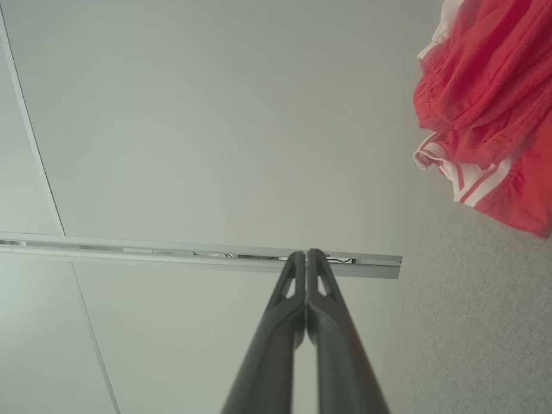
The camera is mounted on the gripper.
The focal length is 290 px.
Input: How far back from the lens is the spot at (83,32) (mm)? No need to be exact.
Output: 729 millimeters
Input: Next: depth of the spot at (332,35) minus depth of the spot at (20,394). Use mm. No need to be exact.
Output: -449 millimeters
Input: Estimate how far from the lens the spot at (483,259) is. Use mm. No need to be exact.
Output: 222 millimeters
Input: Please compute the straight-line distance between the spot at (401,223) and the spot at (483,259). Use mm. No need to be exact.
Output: 546 millimeters
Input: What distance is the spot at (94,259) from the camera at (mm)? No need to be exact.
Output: 879 millimeters
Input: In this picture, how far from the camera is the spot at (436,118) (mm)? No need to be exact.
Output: 219 millimeters
